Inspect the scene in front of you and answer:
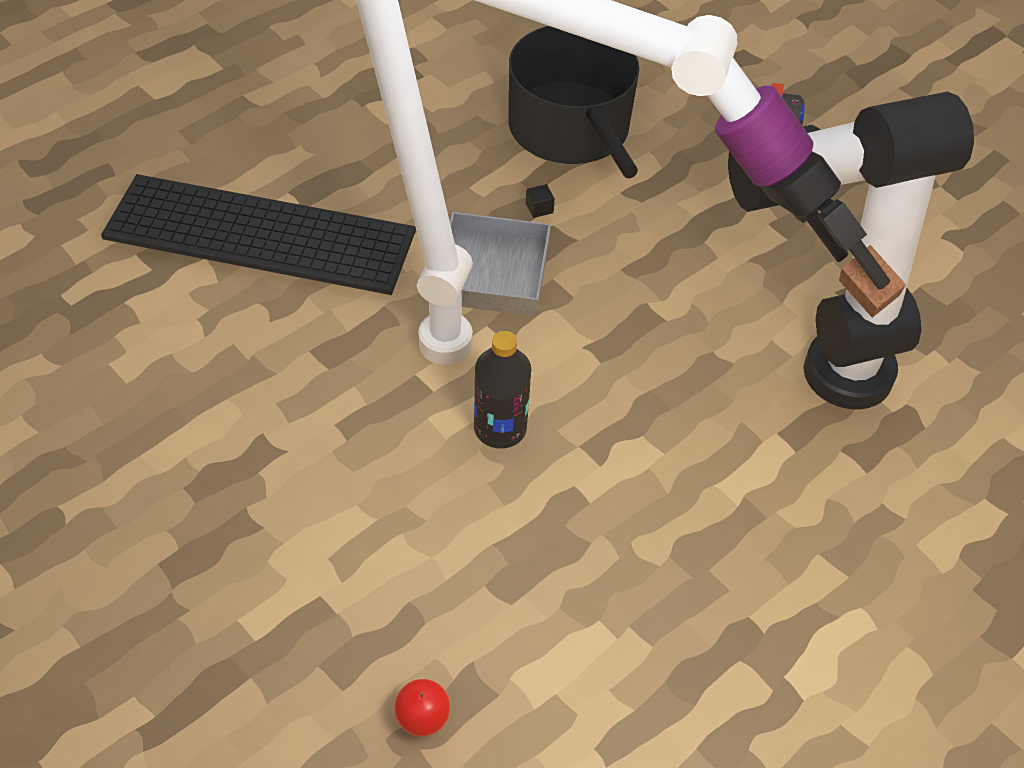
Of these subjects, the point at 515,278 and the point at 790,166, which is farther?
the point at 515,278

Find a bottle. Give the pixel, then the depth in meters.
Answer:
(502, 393), 1.565 meters

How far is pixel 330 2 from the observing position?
2.214 m

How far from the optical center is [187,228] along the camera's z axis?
6.081 feet

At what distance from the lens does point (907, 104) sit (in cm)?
144.2

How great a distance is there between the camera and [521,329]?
1.782m

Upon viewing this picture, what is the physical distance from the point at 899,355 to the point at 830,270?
17.3 centimetres

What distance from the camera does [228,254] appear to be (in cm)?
182.9

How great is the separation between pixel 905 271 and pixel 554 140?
61.4 cm

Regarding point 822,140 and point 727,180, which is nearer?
point 822,140

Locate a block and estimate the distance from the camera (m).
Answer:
[867,287], 1.387 m

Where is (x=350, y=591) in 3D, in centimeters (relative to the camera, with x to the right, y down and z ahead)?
(-19.2, 24.7, 152.6)

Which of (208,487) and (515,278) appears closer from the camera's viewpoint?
(208,487)

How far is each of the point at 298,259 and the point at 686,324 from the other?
558 millimetres

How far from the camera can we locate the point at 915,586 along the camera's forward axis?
1558 millimetres

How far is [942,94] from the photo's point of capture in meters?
1.461

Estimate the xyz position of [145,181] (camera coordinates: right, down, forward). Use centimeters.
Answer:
(-54.6, -30.2, 190.9)

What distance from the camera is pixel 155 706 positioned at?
143.0 cm

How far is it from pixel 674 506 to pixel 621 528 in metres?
0.077
